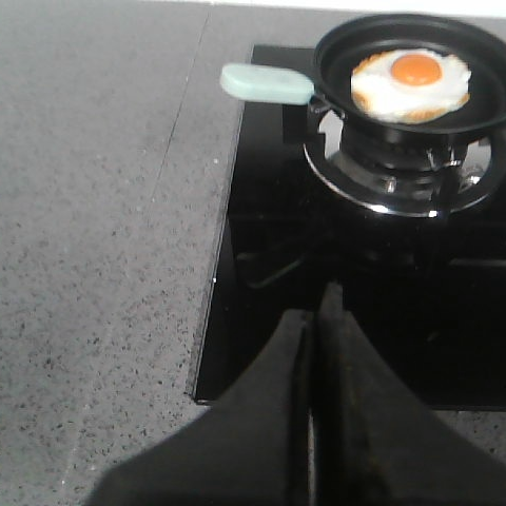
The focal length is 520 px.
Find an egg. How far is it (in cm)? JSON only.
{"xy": [401, 84], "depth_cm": 39.9}
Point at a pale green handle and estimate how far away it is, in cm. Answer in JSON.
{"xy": [251, 83], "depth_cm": 32.1}
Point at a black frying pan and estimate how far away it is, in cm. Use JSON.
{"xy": [499, 89], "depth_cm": 40.4}
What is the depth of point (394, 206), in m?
0.40
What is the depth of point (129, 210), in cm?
39.8
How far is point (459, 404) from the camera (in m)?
0.30
